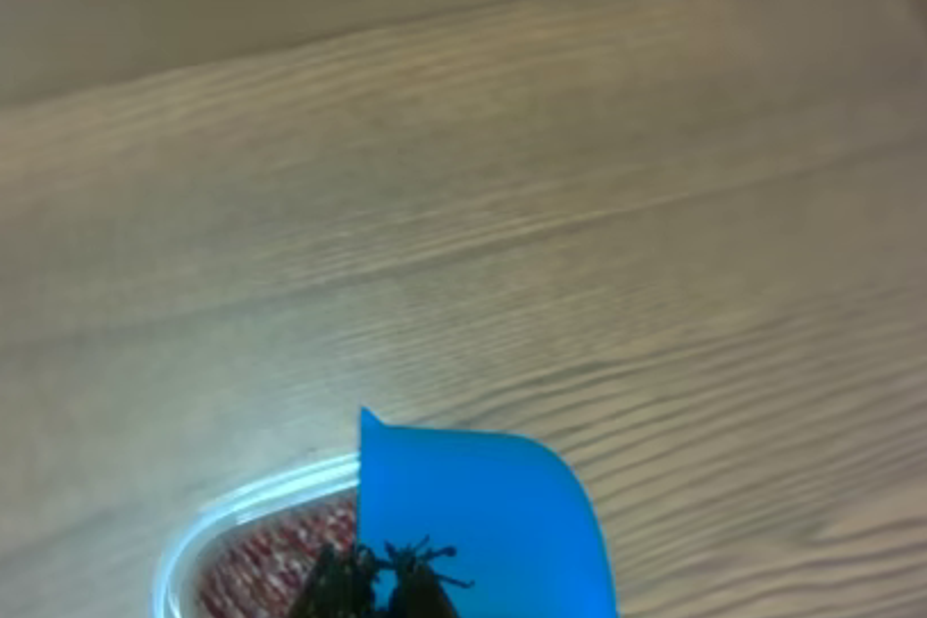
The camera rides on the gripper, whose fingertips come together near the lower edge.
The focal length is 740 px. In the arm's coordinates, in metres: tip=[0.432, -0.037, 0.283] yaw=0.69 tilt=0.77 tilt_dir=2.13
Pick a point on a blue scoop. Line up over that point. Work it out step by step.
Blue scoop: at (475, 489)
Where the gripper would land: (322, 582)
Error right in the image ≈ 0.022 m
Error up in the image ≈ 0.019 m
Image right, in the arm's axes = (cos(yaw), sin(yaw)) = (cos(0.69), sin(0.69)) = (0.771, 0.637)
Image up, in the arm's axes = (-sin(yaw), cos(yaw)) = (-0.637, 0.771)
Move = error right * image right + error up * image up = 0.022 * (0.771, 0.637) + 0.019 * (-0.637, 0.771) = (0.005, 0.029) m
Goal = tip + move = (0.432, -0.037) + (0.005, 0.029) = (0.437, -0.008) m
Length of the move = sqrt(0.005^2 + 0.029^2) = 0.029 m
Lined up to begin with (within 0.02 m)? 0.029 >= 0.02, so no
